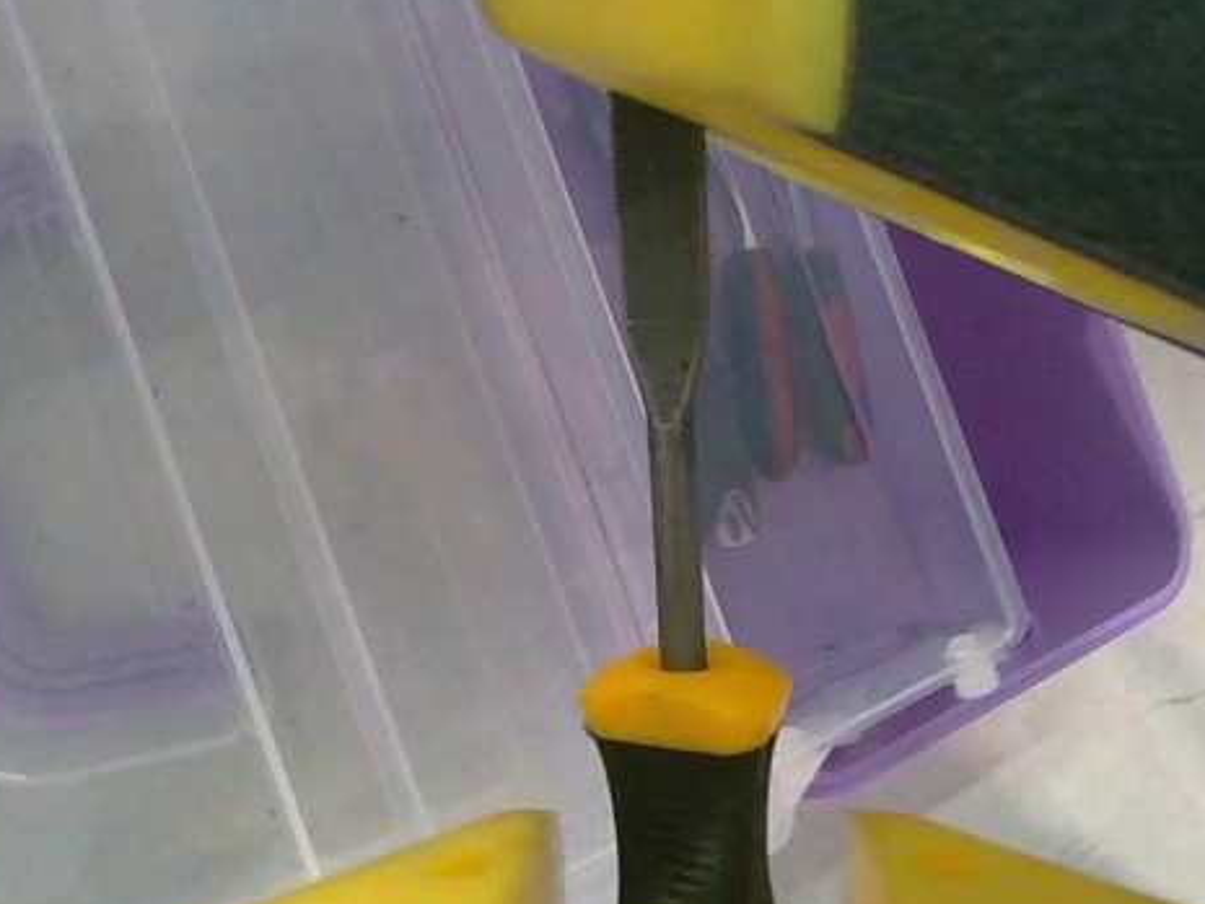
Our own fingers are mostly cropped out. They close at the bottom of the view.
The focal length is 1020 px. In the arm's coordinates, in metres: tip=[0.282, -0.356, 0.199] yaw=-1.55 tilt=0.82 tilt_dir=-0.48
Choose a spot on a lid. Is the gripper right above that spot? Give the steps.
Lid: at (221, 376)
Spot straight below the gripper: (703, 870)
Error right in the picture ~ -0.041 m
Error up in the picture ~ 0.098 m
Picture right, in the arm's axes = (cos(yaw), sin(yaw)) = (cos(-1.55), sin(-1.55)) = (0.021, -1.000)
Picture up, in the arm's axes = (-sin(yaw), cos(yaw)) = (1.000, 0.021)
Move = error right * picture right + error up * picture up = -0.041 * (0.021, -1.000) + 0.098 * (1.000, 0.021) = (0.097, 0.043) m
New position = tip + move = (0.282, -0.356) + (0.097, 0.043) = (0.379, -0.313) m
Length of the move = sqrt(0.097**2 + 0.043**2) = 0.106 m
Lined up (within 0.02 m)? 0.106 >= 0.02, so no
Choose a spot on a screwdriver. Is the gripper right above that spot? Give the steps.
Screwdriver: at (690, 817)
Spot straight below the gripper: (703, 870)
Error right in the picture ~ -0.007 m
Error up in the picture ~ 0.006 m
Picture right, in the arm's axes = (cos(yaw), sin(yaw)) = (cos(-1.55), sin(-1.55)) = (0.021, -1.000)
Picture up, in the arm's axes = (-sin(yaw), cos(yaw)) = (1.000, 0.021)
Move = error right * picture right + error up * picture up = -0.007 * (0.021, -1.000) + 0.006 * (1.000, 0.021) = (0.006, 0.007) m
New position = tip + move = (0.282, -0.356) + (0.006, 0.007) = (0.288, -0.349) m
Length of the move = sqrt(0.006**2 + 0.007**2) = 0.009 m
Lined up (within 0.02 m)? 0.009 < 0.02, so yes
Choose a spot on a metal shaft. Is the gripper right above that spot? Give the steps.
Metal shaft: at (667, 376)
Spot straight below the gripper: (703, 870)
Error right in the picture ~ -0.012 m
Error up in the picture ~ 0.040 m
Picture right, in the arm's axes = (cos(yaw), sin(yaw)) = (cos(-1.55), sin(-1.55)) = (0.021, -1.000)
Picture up, in the arm's axes = (-sin(yaw), cos(yaw)) = (1.000, 0.021)
Move = error right * picture right + error up * picture up = -0.012 * (0.021, -1.000) + 0.040 * (1.000, 0.021) = (0.040, 0.013) m
New position = tip + move = (0.282, -0.356) + (0.040, 0.013) = (0.322, -0.343) m
Length of the move = sqrt(0.040**2 + 0.013**2) = 0.042 m
Lined up (within 0.02 m)? 0.042 >= 0.02, so no
